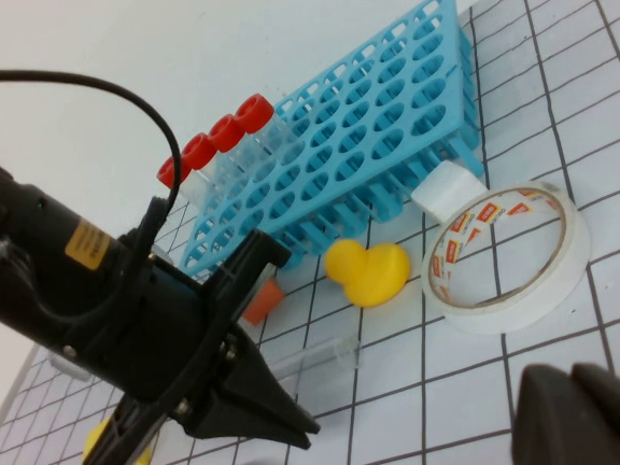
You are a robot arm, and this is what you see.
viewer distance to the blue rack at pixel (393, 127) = 0.443 m
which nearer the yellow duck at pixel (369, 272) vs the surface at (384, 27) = the yellow duck at pixel (369, 272)
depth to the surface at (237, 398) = 0.315 m
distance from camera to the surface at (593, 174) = 0.369 m
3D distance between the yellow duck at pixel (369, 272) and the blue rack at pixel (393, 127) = 0.105 m
